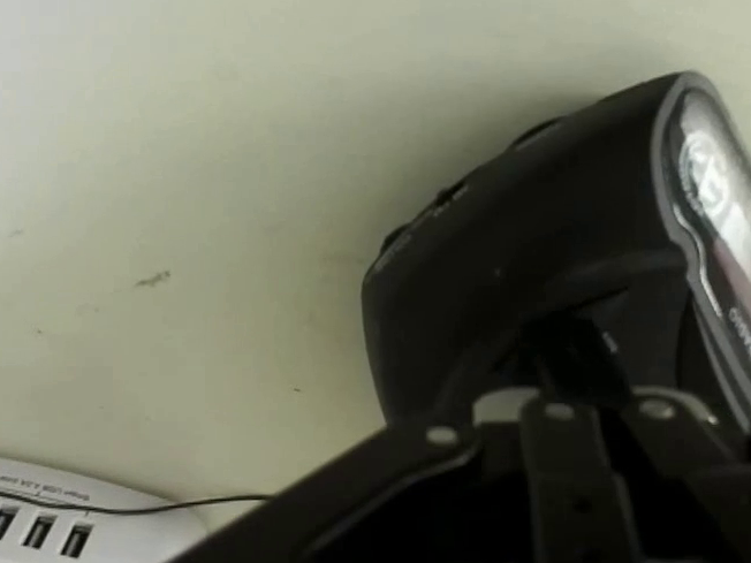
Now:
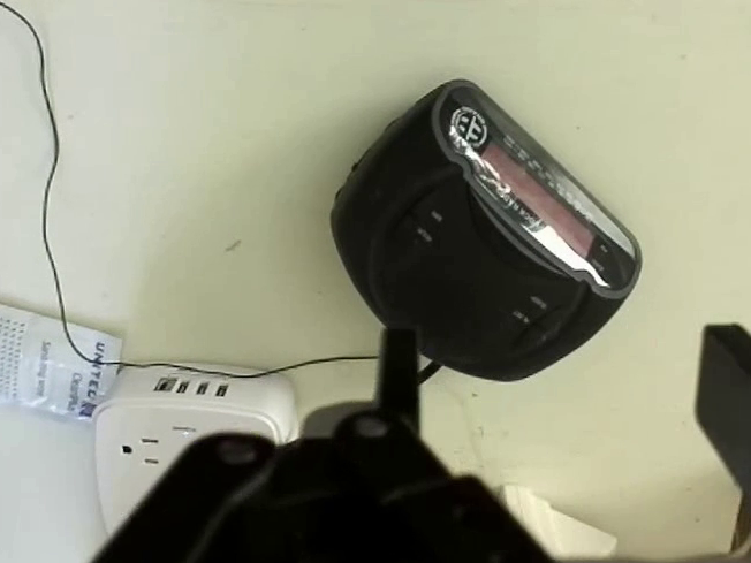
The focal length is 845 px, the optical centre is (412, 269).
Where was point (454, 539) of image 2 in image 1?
on the gripper
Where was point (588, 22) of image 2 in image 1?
out of view
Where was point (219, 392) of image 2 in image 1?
[71, 544]
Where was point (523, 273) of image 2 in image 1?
hidden
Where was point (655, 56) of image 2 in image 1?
out of view
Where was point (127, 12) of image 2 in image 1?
out of view
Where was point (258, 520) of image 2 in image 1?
on the gripper
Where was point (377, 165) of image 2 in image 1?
[503, 209]
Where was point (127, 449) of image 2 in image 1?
out of view
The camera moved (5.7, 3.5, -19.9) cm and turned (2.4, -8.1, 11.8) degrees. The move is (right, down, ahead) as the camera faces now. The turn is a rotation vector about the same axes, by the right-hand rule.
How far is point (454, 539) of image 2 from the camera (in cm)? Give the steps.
In image 1: it moves with the camera, so can't triangulate
Depth by eye: about 9.1 cm
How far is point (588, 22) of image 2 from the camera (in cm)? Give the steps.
In image 1: out of view, so can't triangulate
Depth by eye: about 37.9 cm
